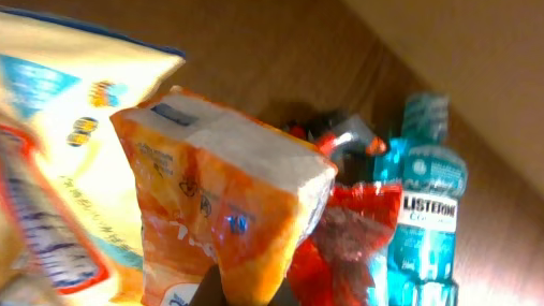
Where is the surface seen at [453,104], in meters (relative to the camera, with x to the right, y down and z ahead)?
(0.167, -0.045, 0.338)

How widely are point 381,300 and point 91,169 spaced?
0.574 ft

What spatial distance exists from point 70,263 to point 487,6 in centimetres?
29.9

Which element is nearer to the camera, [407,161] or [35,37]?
[35,37]

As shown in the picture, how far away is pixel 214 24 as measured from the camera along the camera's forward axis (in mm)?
249

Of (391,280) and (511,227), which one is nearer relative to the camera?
(391,280)

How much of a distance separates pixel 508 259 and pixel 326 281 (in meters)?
0.236

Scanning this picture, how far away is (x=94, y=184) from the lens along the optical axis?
16.6cm

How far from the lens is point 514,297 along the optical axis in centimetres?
34.6

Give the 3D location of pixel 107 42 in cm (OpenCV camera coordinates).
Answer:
(-7.5, -5.0, 15.3)

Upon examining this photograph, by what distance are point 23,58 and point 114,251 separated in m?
0.093

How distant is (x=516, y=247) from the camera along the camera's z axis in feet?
1.164

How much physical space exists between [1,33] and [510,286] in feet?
1.423

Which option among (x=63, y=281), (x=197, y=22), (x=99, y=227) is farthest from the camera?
(x=197, y=22)

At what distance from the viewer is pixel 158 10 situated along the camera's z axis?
9.16 inches

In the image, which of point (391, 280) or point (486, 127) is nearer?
point (391, 280)

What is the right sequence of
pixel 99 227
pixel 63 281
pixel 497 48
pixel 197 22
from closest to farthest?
pixel 63 281 → pixel 99 227 → pixel 197 22 → pixel 497 48

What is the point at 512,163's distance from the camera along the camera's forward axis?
1.190ft

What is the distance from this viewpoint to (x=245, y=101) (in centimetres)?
25.2

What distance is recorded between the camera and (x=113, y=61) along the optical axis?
15.5 centimetres

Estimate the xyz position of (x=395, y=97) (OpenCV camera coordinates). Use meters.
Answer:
(0.106, -0.048, 0.311)

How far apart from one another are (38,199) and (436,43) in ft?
0.988

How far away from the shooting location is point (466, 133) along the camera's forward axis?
0.343 metres
